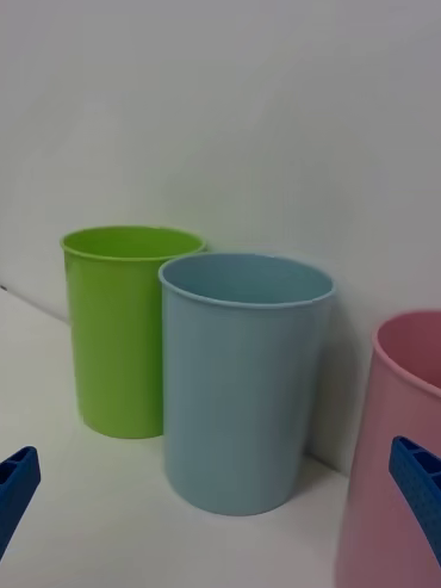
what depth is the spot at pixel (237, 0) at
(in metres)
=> approximately 0.482 m
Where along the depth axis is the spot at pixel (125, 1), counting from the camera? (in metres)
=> approximately 0.580 m
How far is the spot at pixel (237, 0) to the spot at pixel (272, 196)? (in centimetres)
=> approximately 19.5 cm
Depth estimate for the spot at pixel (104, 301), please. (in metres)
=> approximately 0.479 m
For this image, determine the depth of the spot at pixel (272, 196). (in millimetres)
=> approximately 501 mm
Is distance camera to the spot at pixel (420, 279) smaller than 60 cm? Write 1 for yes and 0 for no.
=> 1
